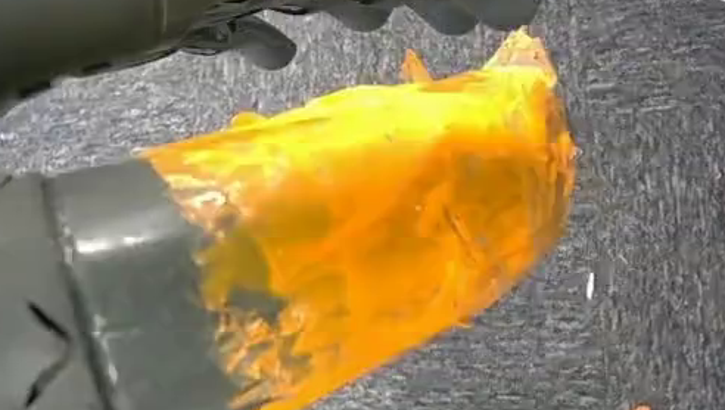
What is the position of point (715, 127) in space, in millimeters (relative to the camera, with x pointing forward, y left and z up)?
(614, -351, 77)

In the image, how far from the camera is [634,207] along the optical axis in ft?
2.079

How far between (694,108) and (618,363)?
26.8cm

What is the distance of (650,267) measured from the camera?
61.8 centimetres

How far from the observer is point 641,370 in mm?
608

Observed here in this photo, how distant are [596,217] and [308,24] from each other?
446mm

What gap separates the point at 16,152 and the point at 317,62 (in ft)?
1.831

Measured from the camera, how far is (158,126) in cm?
92.2

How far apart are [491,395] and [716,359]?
8.68 inches

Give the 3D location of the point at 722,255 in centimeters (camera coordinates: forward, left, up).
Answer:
(59.3, -34.5, -4.9)

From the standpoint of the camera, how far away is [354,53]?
31.67 inches

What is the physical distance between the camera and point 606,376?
62.1 cm

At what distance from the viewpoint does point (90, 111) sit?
0.984 metres

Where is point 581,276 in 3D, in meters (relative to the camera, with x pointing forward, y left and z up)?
(0.645, -0.226, -0.073)

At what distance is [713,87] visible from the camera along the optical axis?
62.1cm

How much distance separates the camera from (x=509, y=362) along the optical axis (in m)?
0.662

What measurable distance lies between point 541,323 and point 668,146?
0.222m
